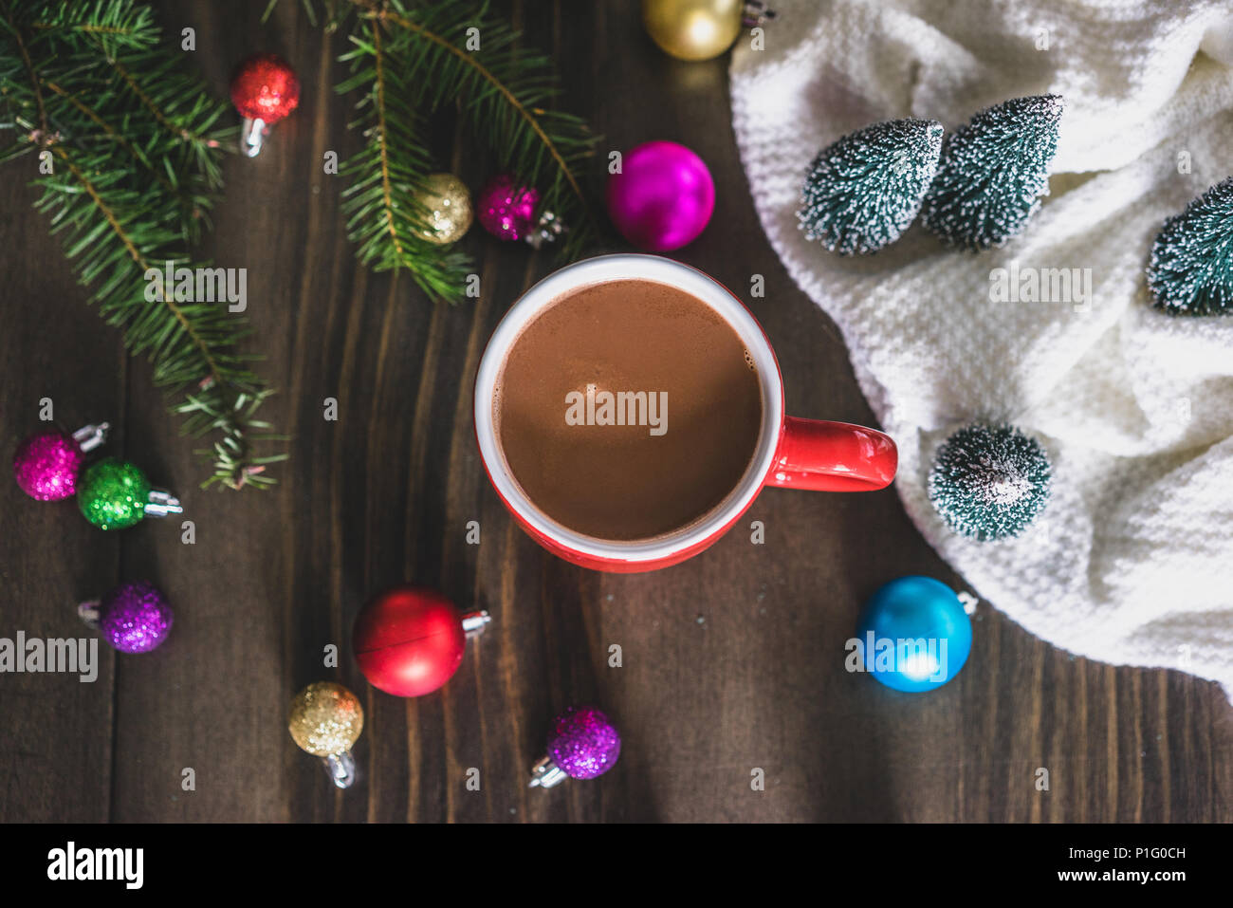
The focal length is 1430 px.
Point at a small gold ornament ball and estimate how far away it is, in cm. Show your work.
Pixel: (325, 718)
Edge pixels: (287, 719), (362, 719)
Size in pixels = 362 - 287 = 75 px
Real size ≈ 2.4 cm
Distance from the camera = focal length * real size / size in pixels = 1430 * 2.4 / 75 = 45.8 cm
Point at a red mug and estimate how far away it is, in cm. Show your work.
Pixel: (771, 454)
Edge pixels: (475, 380), (892, 472)
Size in pixels = sqrt((892 - 475)^2 + (472 - 380)^2) = 427 px
Real size ≈ 12.7 cm
Distance from the camera = focal length * real size / size in pixels = 1430 * 12.7 / 427 = 42.5 cm
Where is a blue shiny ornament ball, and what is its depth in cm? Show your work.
Pixel: (912, 634)
Edge pixels: (857, 670), (958, 600)
Size in pixels = sqrt((958 - 857)^2 + (670 - 600)^2) = 123 px
Real size ≈ 4.0 cm
Distance from the camera = focal length * real size / size in pixels = 1430 * 4.0 / 123 = 46.5 cm
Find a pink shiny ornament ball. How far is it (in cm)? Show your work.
Pixel: (661, 196)
Edge pixels: (645, 250), (676, 143)
Size in pixels = sqrt((676 - 645)^2 + (250 - 143)^2) = 111 px
Real size ≈ 3.6 cm
Distance from the camera = focal length * real size / size in pixels = 1430 * 3.6 / 111 = 46.4 cm
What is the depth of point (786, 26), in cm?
48.9
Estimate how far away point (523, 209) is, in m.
0.47
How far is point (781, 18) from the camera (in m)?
0.49
